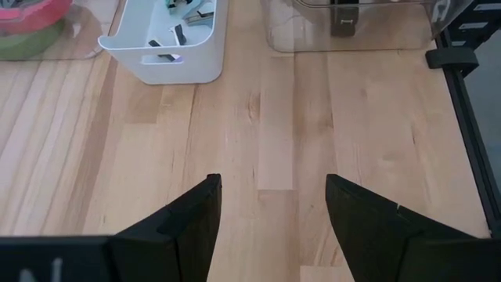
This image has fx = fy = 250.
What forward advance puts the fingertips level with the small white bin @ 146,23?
326 mm
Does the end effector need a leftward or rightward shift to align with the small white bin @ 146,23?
left
